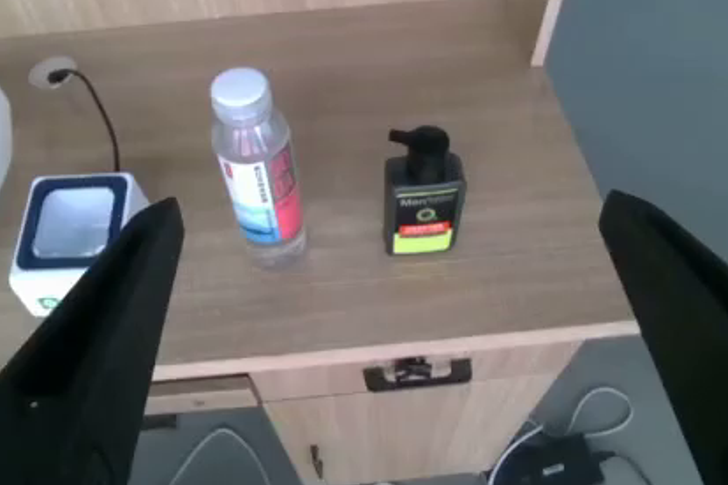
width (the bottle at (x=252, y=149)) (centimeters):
5
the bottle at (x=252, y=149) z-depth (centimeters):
41
